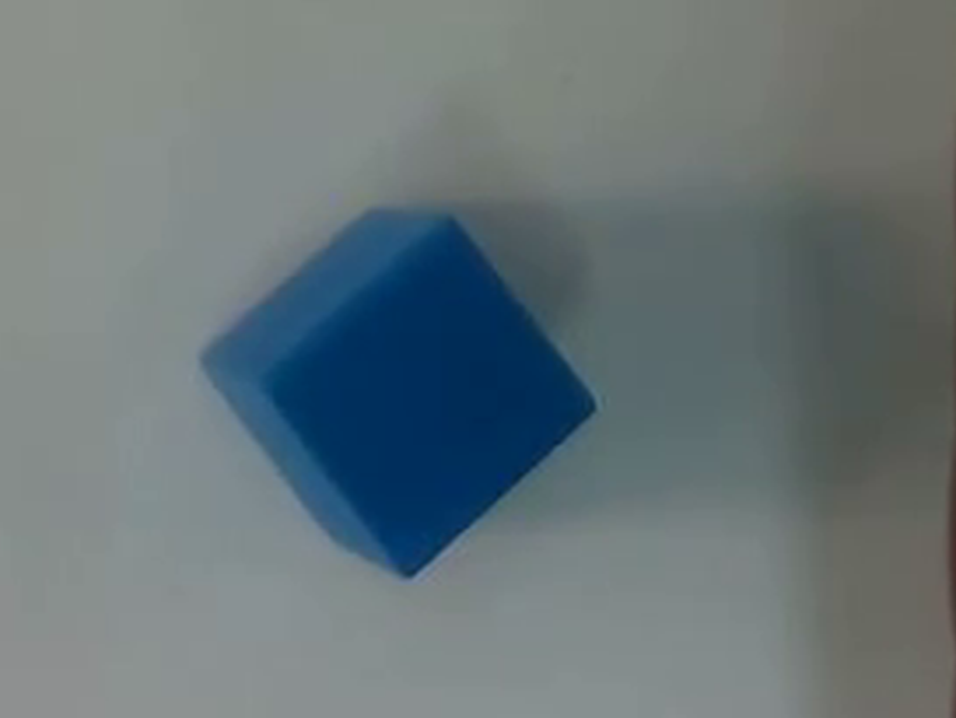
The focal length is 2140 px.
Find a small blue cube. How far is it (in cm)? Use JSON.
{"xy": [404, 394], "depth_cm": 24.4}
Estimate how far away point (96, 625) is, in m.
0.259
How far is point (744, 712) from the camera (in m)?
0.287
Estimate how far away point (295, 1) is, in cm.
26.1
